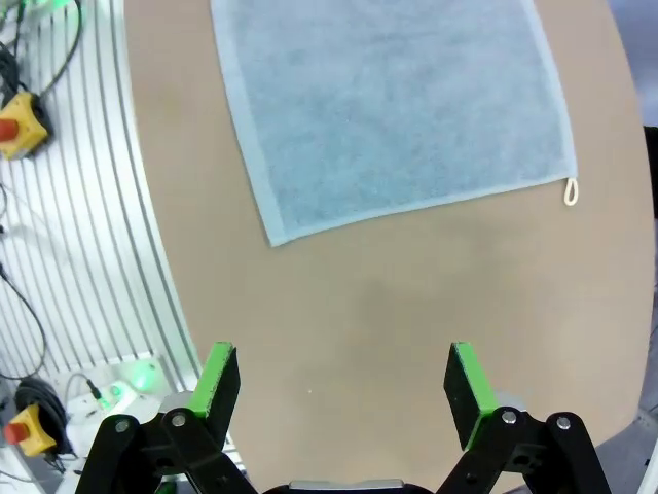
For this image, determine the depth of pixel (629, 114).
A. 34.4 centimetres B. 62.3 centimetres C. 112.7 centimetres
A

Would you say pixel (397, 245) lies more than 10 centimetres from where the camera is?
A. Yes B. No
A

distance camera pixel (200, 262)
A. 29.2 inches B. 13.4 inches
B

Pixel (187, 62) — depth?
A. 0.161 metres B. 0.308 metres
B

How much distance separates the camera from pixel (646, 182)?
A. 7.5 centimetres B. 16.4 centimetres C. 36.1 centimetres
C

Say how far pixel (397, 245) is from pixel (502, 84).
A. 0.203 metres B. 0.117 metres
A

